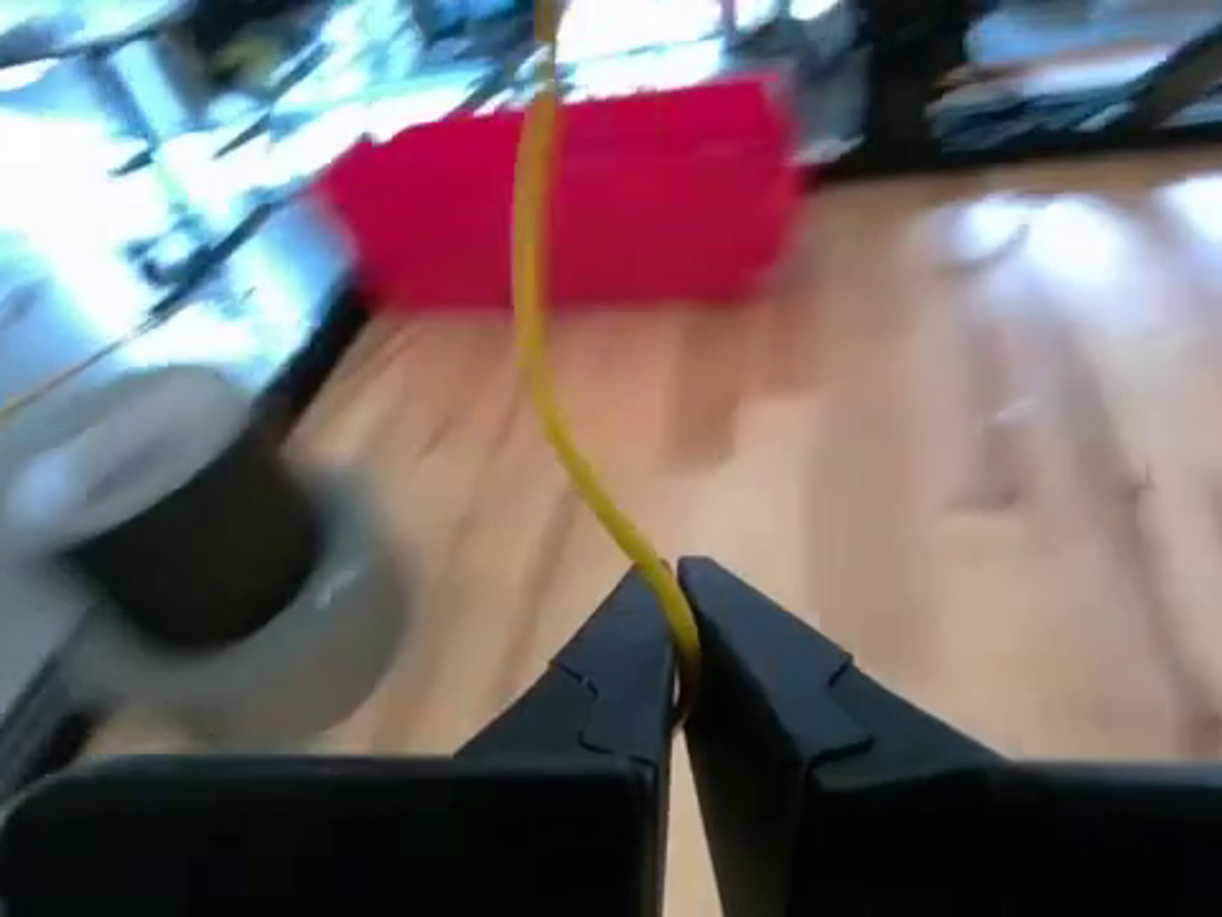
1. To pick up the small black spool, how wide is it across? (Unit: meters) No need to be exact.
0.08
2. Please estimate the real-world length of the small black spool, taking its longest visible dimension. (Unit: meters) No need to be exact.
0.11
